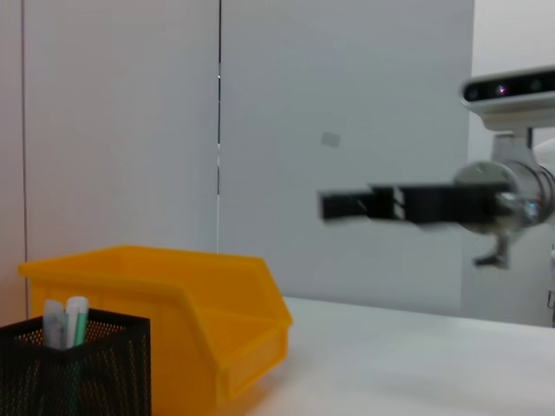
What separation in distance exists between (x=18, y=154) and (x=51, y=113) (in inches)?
2.47

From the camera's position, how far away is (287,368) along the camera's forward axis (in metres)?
0.555

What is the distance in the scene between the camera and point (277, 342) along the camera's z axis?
49.2 centimetres

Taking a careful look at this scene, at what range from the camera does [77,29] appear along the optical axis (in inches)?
23.39

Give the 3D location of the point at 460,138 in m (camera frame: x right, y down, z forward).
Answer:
(0.272, -0.103, 0.763)

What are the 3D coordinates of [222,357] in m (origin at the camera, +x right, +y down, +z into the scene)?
(-0.037, 0.114, 0.407)

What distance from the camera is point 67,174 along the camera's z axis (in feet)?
1.927

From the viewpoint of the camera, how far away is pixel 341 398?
0.490 metres

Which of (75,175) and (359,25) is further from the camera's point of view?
(359,25)

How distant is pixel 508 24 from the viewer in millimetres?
1883

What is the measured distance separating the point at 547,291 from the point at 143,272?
1.495 m

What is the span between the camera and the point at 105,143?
0.640m

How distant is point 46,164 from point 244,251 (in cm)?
40.1

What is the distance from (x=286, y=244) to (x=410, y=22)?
1.265 ft

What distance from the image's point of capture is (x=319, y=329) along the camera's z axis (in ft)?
2.253

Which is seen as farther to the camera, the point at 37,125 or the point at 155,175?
the point at 155,175

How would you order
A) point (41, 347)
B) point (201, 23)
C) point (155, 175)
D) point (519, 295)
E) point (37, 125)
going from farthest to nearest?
point (519, 295) > point (201, 23) > point (155, 175) > point (37, 125) > point (41, 347)

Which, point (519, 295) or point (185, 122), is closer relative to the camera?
point (185, 122)

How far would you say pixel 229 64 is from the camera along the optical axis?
0.878m

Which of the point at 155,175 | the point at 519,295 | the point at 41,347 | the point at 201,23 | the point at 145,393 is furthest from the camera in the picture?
the point at 519,295

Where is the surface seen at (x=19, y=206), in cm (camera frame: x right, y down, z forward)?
(-25.1, -0.3, 53.2)

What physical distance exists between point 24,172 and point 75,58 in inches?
5.73

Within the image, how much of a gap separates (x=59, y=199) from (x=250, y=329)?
253mm
